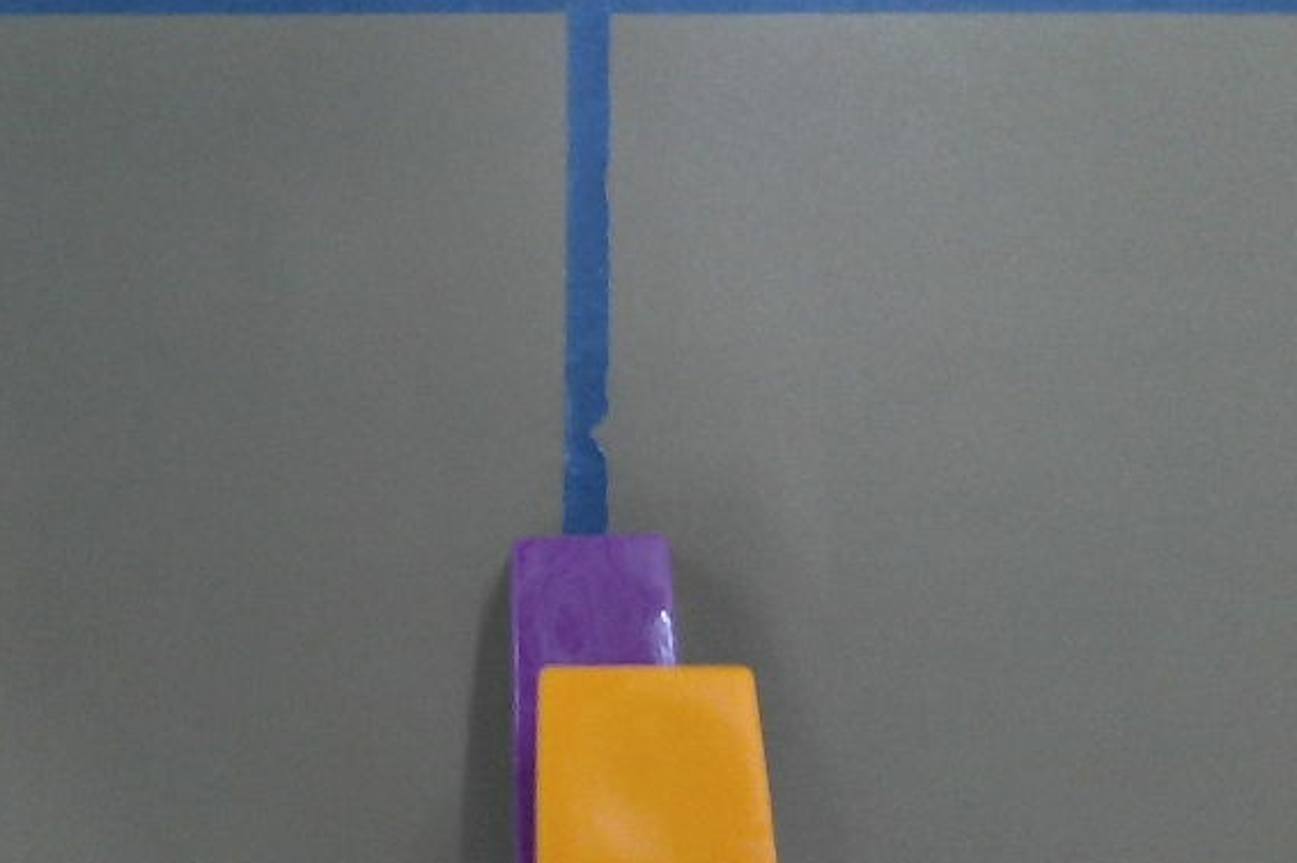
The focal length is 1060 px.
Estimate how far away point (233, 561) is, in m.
0.230
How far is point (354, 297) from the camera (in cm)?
23.7
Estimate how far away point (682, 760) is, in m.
0.159
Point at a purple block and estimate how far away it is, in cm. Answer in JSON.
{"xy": [591, 595], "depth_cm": 20.4}
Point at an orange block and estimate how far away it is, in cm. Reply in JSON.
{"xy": [657, 852], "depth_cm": 15.1}
